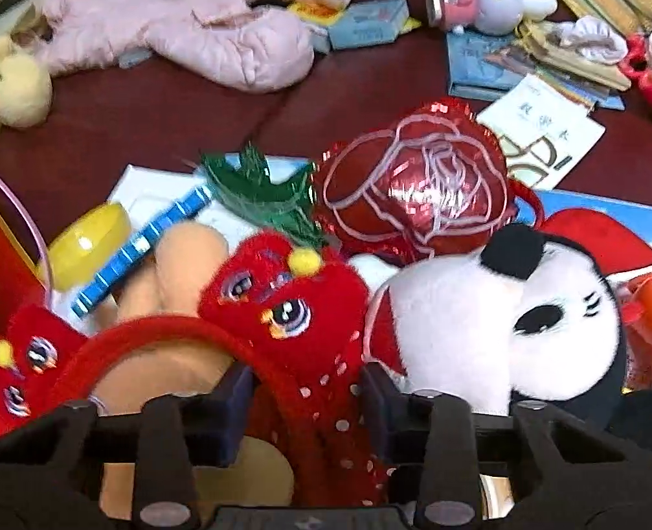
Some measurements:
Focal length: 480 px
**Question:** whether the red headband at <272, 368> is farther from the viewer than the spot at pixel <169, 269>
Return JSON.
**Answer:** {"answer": false}

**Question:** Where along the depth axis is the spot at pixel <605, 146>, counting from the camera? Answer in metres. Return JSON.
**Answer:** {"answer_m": 0.530}

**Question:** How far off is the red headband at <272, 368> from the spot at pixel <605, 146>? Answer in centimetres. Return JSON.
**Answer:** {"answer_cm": 55.6}

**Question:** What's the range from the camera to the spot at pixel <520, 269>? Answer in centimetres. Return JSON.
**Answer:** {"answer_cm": 15.7}

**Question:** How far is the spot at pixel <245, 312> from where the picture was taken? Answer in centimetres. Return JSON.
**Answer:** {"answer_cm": 18.1}

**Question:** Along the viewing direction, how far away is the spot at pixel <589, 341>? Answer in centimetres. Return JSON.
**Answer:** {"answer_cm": 14.9}

